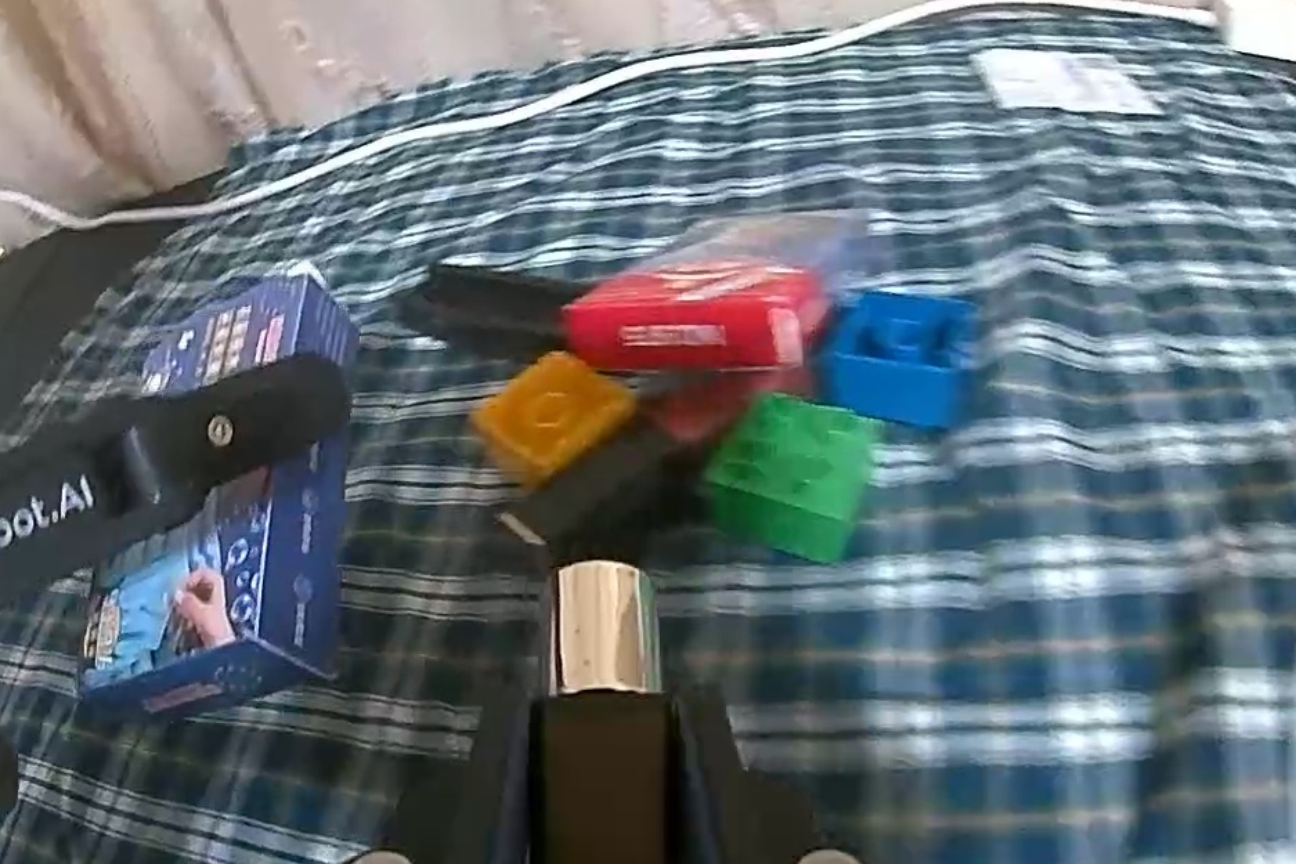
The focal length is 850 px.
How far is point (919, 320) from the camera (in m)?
0.217
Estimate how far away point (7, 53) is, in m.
0.426
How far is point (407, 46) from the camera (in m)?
0.474
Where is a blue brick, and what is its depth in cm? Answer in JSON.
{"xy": [895, 358], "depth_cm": 20.7}
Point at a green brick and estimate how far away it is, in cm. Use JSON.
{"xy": [789, 477], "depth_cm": 18.8}
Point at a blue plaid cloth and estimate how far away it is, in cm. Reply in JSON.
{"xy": [1033, 696], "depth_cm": 15.4}
